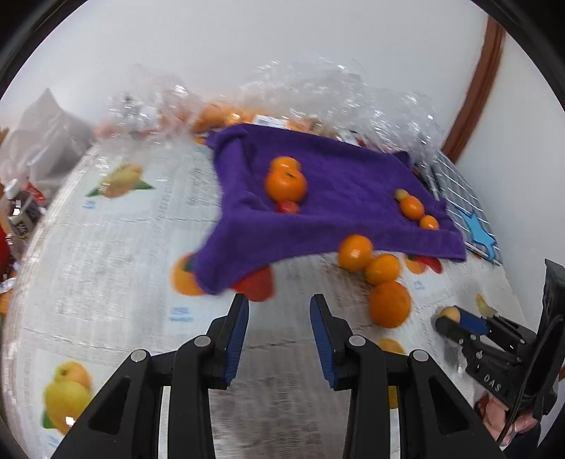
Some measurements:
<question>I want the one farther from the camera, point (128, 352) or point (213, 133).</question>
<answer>point (213, 133)</answer>
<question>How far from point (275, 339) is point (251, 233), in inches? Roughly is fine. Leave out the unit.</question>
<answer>3</answer>
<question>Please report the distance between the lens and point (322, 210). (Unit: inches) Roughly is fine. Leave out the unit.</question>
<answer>10</answer>
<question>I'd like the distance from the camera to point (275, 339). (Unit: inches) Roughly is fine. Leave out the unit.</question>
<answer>6</answer>
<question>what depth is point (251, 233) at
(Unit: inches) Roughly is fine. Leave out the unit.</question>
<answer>6</answer>
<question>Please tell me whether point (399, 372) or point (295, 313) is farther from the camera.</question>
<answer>point (295, 313)</answer>
